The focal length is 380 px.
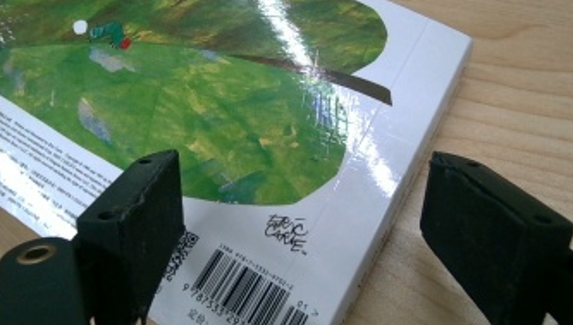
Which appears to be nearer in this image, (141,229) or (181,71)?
(141,229)

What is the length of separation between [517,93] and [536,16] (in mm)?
43

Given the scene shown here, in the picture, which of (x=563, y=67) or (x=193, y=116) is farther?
(x=563, y=67)

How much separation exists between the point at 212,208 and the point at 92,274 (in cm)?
3.8

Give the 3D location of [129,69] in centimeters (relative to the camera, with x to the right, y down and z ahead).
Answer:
(-5.0, -2.9, 11.6)

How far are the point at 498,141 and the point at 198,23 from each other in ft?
0.356

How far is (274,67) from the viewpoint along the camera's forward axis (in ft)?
0.377

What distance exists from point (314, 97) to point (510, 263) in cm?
6.4

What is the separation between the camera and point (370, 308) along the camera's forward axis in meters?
0.107

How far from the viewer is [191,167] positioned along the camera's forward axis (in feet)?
0.331

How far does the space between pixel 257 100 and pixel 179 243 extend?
45 mm

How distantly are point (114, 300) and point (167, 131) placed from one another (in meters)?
0.053

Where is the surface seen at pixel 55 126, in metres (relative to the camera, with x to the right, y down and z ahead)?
(-0.068, -0.011, 0.107)

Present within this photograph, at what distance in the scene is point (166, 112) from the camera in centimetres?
10.8

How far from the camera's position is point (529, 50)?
146mm

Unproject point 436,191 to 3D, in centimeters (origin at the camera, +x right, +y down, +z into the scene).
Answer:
(3.5, 0.7, 8.9)

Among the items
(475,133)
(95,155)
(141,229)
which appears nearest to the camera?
(141,229)

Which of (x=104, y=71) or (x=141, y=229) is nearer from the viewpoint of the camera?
(x=141, y=229)

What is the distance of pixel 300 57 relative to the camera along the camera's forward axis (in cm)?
11.7

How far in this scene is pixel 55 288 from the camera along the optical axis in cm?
5.2

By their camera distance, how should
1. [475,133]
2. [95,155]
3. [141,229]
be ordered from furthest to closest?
[475,133] > [95,155] > [141,229]

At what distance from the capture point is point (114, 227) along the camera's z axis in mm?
61

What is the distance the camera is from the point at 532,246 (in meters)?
0.063
